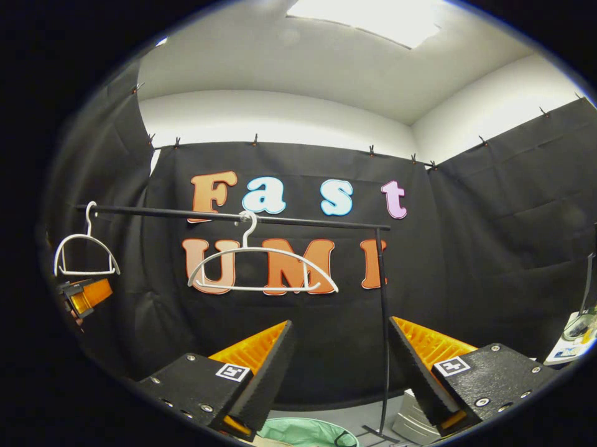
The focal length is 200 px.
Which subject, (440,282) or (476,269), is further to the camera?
(440,282)

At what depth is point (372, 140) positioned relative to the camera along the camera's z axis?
1880 mm

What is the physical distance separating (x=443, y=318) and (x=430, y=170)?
52.38 inches

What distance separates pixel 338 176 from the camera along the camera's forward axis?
1195mm

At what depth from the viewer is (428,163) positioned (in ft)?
4.367

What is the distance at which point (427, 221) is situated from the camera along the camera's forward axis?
46.20 inches

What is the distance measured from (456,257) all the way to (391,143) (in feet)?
5.302

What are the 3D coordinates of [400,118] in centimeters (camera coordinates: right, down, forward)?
(122.4, -156.2, 195.9)

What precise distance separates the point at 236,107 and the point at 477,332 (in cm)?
295.7

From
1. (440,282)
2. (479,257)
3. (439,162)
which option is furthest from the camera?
(439,162)

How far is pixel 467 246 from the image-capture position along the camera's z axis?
0.937 meters

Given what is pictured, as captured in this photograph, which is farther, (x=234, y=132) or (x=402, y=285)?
(x=234, y=132)

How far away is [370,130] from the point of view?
6.253 ft

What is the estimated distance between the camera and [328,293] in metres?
0.999

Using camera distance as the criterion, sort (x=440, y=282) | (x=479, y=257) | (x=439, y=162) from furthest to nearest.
1. (x=439, y=162)
2. (x=440, y=282)
3. (x=479, y=257)

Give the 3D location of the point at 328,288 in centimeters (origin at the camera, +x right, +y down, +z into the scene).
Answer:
(15.2, 40.0, 100.6)

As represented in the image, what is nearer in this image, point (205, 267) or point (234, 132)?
point (205, 267)

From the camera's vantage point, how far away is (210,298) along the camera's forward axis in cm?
93.3

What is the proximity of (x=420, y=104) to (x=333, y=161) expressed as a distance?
169.4cm

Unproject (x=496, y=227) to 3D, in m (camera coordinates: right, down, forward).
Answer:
(1.149, 0.018, 0.733)

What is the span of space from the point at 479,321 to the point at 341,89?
2.695 meters

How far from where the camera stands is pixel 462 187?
0.995 metres

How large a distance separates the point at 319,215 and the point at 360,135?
136.9 cm
